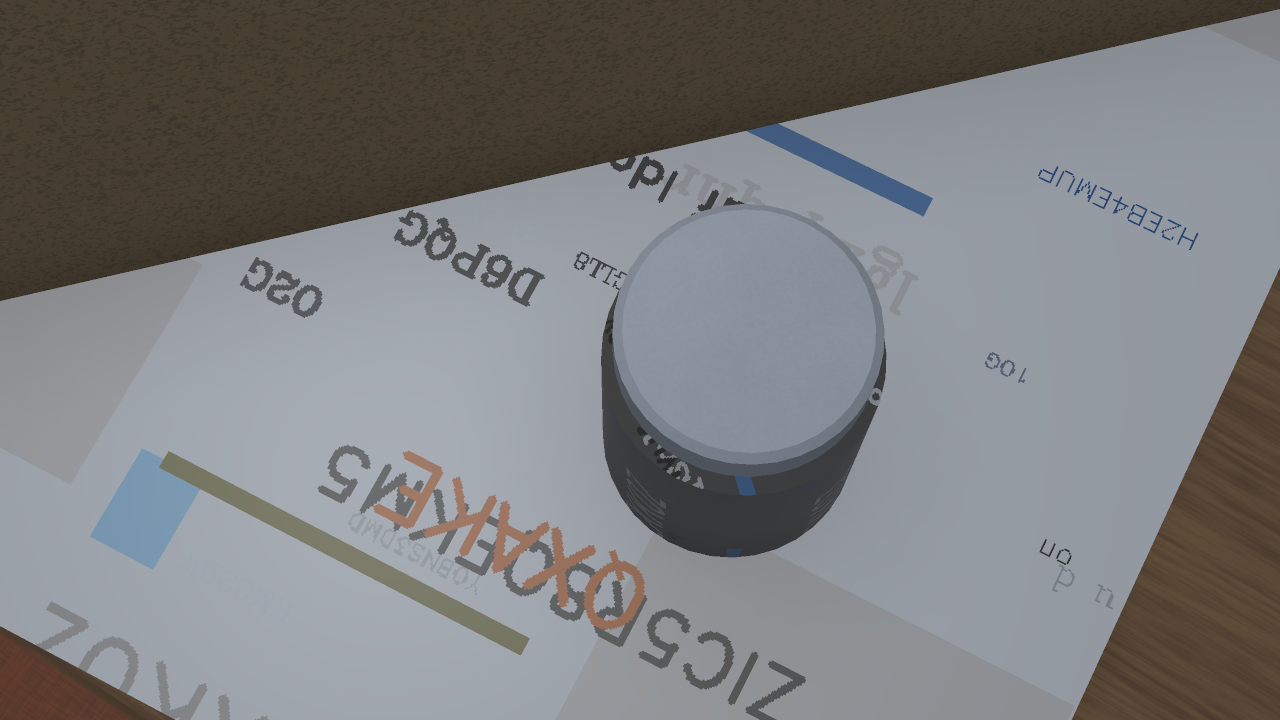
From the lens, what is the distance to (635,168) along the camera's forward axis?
1.909 ft

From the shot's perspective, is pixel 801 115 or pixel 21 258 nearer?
pixel 21 258

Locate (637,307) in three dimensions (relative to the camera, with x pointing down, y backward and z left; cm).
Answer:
(-1.1, -47.2, 0.1)

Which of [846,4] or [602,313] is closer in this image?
[846,4]

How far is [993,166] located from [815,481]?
0.438ft

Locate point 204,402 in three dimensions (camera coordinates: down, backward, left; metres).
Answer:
(0.011, -0.563, 0.109)

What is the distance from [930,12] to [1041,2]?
0.031m

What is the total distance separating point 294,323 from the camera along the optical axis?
569 millimetres

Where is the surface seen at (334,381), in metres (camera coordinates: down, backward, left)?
(0.005, -0.565, 0.076)

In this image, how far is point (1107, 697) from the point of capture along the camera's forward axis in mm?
547

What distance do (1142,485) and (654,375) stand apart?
155mm

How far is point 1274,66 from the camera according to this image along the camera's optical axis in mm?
592

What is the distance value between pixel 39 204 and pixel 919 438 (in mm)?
219

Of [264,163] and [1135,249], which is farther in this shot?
[1135,249]

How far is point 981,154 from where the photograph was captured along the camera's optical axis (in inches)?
22.99

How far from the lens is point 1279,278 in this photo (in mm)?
577

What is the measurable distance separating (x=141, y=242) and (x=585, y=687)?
15.4 centimetres

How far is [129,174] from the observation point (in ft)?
1.690

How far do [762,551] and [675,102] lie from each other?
4.40 inches

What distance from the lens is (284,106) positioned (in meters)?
0.500

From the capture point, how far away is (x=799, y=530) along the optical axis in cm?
53.9
